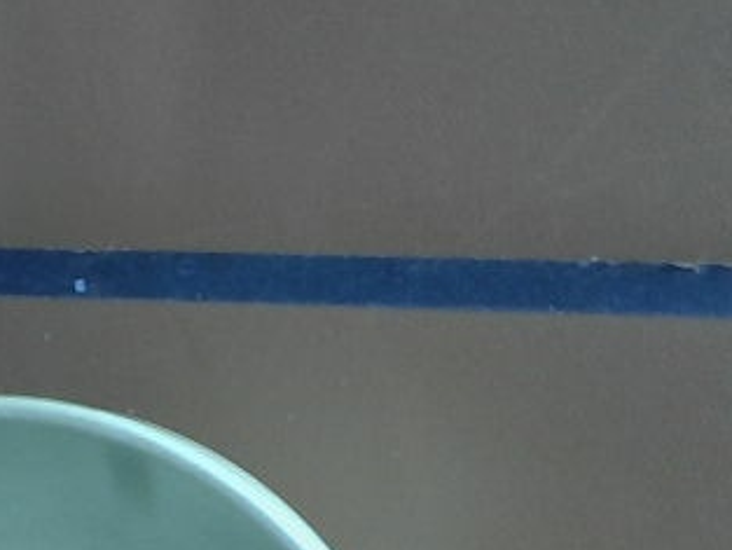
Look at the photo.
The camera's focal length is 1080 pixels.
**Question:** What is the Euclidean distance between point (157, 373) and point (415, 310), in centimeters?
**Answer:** 5.3

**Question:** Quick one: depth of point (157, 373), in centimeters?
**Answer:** 21.8

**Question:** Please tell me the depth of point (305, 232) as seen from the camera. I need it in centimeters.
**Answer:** 21.5

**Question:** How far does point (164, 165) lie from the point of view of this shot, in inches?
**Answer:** 8.5

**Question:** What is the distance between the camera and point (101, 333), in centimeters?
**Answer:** 21.8

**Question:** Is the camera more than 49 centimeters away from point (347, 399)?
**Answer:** no

